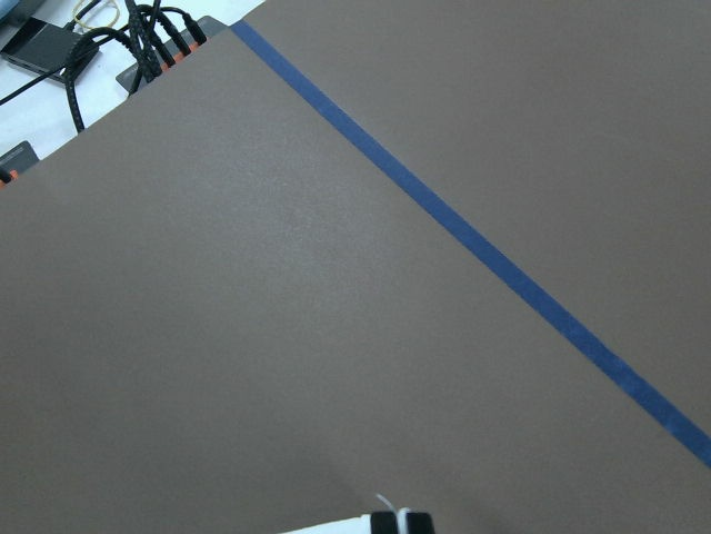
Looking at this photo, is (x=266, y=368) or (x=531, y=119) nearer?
(x=266, y=368)

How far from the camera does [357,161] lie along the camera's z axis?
269 mm

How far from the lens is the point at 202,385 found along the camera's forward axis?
0.758 feet

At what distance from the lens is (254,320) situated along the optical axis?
24.1 cm

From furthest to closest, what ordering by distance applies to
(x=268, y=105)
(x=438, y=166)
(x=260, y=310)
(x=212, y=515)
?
1. (x=268, y=105)
2. (x=438, y=166)
3. (x=260, y=310)
4. (x=212, y=515)

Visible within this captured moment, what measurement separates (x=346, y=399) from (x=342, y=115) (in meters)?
0.152

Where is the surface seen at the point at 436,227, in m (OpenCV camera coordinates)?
(0.039, -0.019, 0.252)

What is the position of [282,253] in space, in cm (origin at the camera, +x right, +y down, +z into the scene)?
(-3.6, -0.6, 25.3)

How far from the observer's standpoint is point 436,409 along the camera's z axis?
0.220 m

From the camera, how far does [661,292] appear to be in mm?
233

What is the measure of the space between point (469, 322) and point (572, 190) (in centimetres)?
8.6

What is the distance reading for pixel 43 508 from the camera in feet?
0.709

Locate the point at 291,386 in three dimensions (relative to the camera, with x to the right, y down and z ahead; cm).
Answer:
(-2.9, 5.4, 22.8)

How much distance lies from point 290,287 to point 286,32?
0.161m

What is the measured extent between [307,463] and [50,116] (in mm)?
355

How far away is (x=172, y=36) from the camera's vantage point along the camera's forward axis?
0.379 meters

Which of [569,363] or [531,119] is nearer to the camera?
[569,363]

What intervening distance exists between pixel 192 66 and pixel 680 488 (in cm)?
31.9

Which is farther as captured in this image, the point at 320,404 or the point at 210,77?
the point at 210,77

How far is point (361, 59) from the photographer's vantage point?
0.966ft

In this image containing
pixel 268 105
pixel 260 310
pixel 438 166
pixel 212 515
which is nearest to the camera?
pixel 212 515

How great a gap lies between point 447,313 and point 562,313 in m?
0.052

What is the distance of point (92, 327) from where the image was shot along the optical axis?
245 millimetres
